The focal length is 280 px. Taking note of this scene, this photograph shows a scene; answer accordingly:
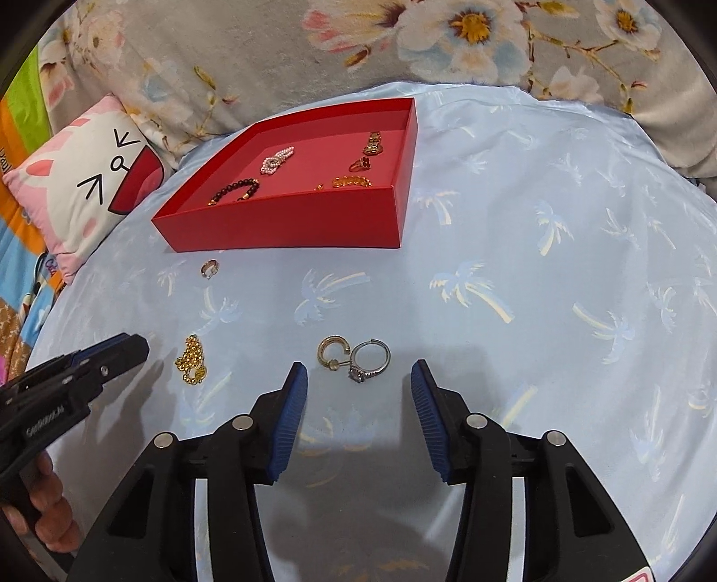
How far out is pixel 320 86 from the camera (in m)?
0.388

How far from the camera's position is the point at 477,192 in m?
0.212

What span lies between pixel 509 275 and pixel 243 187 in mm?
307

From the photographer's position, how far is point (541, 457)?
5.8 cm

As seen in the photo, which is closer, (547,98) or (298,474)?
(298,474)

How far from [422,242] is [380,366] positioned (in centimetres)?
9.5

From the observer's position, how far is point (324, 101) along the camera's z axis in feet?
1.267

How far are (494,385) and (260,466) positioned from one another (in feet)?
0.359

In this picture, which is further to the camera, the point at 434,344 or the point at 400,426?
the point at 434,344

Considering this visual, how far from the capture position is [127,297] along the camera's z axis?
22.7 centimetres

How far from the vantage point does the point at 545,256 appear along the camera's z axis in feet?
0.524

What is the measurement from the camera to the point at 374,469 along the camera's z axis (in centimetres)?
10.8

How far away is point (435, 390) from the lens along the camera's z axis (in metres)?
0.094

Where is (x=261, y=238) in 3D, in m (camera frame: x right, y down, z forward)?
(-0.078, -0.050, 0.208)

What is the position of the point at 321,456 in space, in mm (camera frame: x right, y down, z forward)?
(-18, 73, 115)

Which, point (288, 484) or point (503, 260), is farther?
point (503, 260)

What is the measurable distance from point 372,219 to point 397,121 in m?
0.236

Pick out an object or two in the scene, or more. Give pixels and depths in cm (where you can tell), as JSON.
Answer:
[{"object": "silver ring", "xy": [370, 358]}, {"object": "gold hoop earring", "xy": [333, 353]}, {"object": "light-blue palm-print sheet", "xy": [516, 250], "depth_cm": 16.8}, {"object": "red tray", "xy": [287, 226], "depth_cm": 19.2}]
